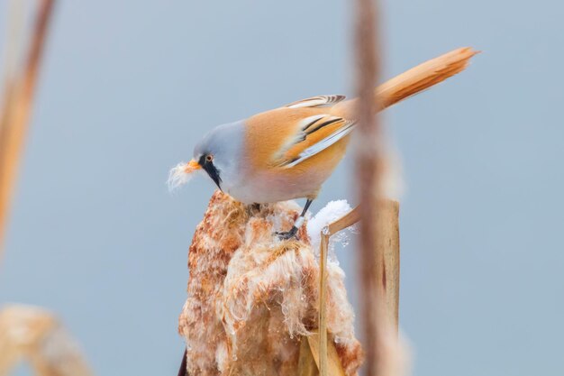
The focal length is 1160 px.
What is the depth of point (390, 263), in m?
0.42
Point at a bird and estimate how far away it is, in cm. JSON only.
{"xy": [298, 140], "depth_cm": 55.0}
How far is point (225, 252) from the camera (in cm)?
45.2
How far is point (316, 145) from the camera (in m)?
0.55
